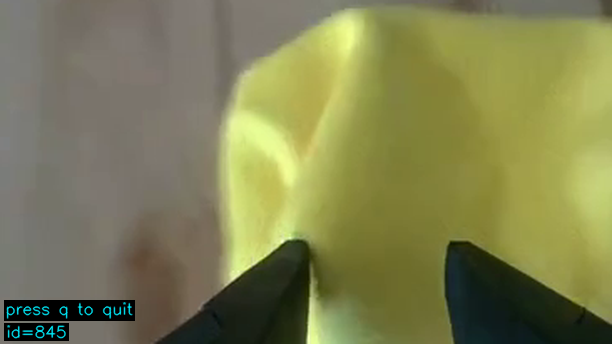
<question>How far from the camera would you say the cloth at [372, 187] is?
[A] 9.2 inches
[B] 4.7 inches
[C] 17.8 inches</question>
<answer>[B]</answer>
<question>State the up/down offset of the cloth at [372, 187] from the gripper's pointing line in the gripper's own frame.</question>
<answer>0.5 inches up</answer>
